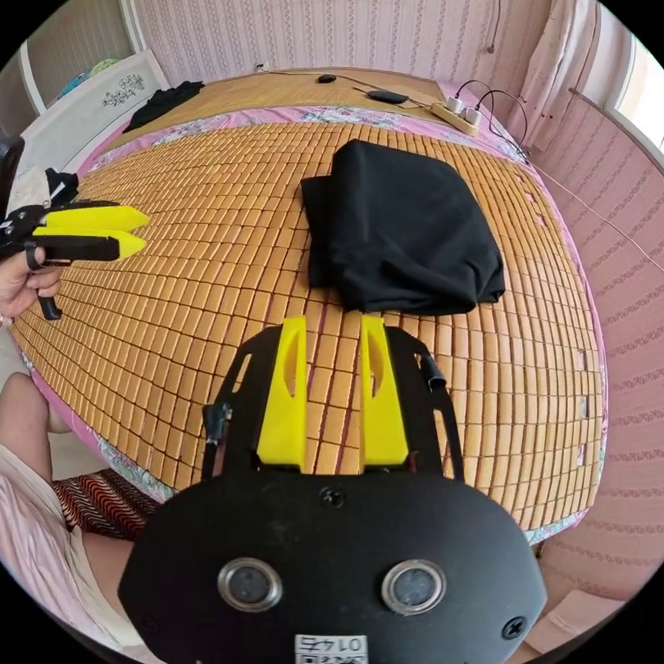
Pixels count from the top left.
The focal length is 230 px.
Range to point 332,115 (millimetres)? Format: JSON

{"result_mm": 398}

Range to point 469,468 (millimetres)? Format: JSON

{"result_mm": 175}

Range to point 165,439 (millimetres)? Format: JSON

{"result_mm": 188}

Range to point 309,181 (millimetres)? Format: JSON

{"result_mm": 287}

Range to point 169,229 (millimetres)? Format: JSON

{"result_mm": 286}

Range to point 317,180 (millimetres)? Format: JSON

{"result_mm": 287}

